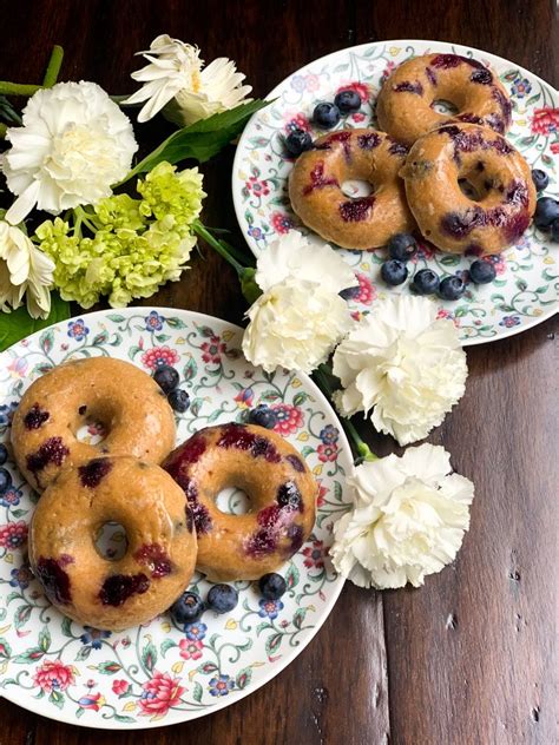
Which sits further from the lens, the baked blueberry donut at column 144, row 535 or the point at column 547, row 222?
point at column 547, row 222
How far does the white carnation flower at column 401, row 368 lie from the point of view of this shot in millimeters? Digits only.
677
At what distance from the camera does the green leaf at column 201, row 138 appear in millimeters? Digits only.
770
